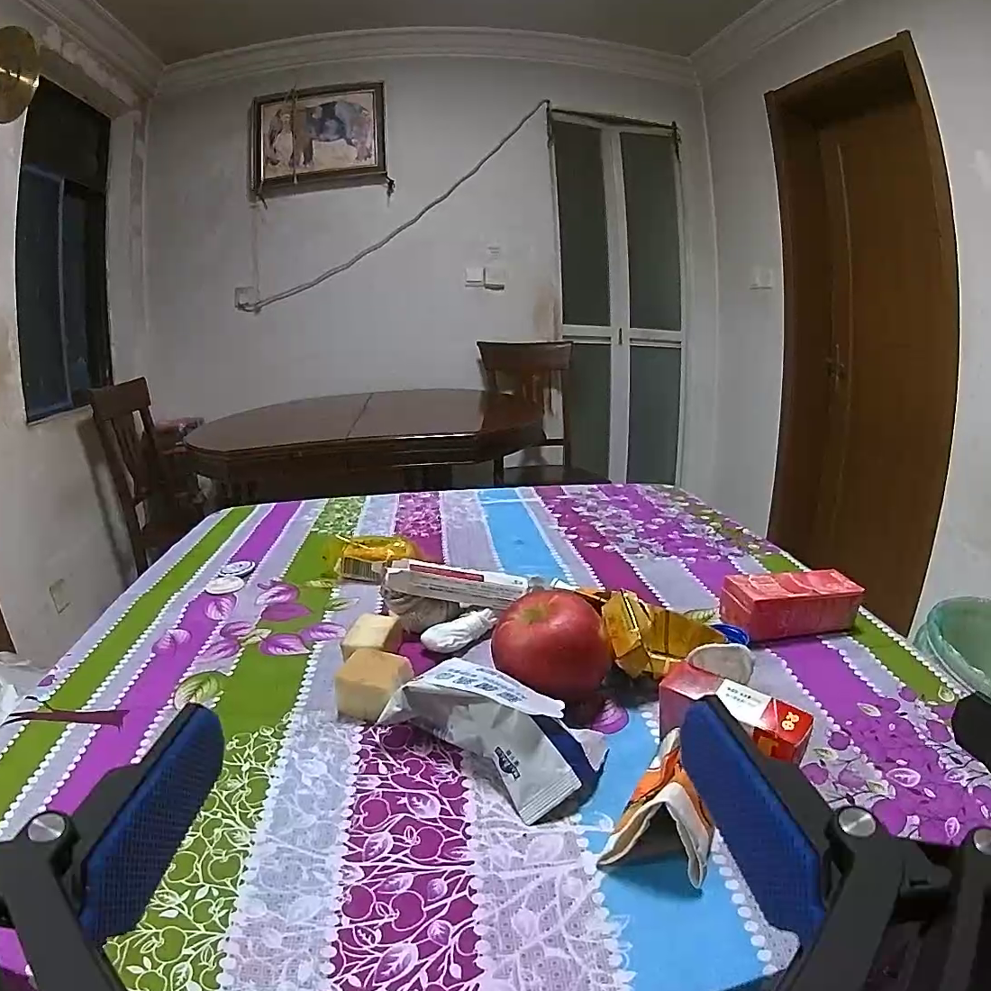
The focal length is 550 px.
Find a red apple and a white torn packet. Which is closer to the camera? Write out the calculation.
Red apple: at (547, 641), depth ≈ 32.5 cm
White torn packet: at (472, 706), depth ≈ 29.2 cm
Depths: 29.2 < 32.5
Closer to the camera: white torn packet
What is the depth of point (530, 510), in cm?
75.8
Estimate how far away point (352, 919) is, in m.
0.204
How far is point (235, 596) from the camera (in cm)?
52.2
